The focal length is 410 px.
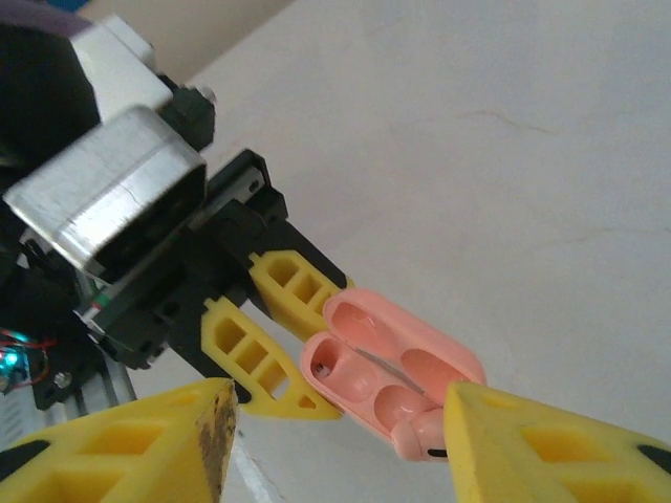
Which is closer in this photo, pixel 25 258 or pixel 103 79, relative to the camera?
pixel 103 79

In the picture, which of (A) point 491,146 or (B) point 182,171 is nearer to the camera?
(B) point 182,171

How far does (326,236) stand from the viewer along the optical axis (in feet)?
1.228

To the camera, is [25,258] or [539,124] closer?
[539,124]

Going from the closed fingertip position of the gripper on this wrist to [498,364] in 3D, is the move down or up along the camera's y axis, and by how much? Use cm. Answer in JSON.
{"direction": "down", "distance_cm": 4.1}

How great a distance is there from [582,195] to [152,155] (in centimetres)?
31.7

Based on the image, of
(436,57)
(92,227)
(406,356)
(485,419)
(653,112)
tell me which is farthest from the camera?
(436,57)

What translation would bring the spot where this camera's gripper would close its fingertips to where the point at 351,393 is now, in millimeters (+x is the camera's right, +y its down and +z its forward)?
(5, 16, 48)

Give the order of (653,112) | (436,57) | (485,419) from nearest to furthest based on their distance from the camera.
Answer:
(485,419)
(653,112)
(436,57)

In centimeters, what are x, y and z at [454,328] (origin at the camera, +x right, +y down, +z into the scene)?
(8.6, 5.5, 29.4)

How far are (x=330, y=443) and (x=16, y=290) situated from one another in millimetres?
319

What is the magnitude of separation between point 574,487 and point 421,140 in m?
0.371

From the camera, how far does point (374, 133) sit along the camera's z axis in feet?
1.387

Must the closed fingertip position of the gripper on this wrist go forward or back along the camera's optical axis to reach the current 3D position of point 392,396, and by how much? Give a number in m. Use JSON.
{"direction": "forward", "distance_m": 0.045}

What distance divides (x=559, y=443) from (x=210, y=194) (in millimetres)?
147

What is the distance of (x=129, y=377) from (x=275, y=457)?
163 mm

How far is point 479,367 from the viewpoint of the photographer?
0.421ft

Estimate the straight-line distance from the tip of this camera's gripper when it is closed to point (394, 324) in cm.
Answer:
4.4

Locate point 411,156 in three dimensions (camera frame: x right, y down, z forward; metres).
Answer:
(0.074, -0.090, 0.390)

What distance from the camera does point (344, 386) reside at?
145mm

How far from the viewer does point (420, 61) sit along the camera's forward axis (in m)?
0.458

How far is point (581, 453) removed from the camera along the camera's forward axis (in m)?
0.067

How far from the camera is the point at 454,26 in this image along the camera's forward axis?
47.1cm

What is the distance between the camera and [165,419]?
70 mm

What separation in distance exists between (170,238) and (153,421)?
98 mm

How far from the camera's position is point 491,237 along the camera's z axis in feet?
1.051

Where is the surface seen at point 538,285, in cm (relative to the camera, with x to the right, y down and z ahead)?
(14.5, 2.4, 29.0)
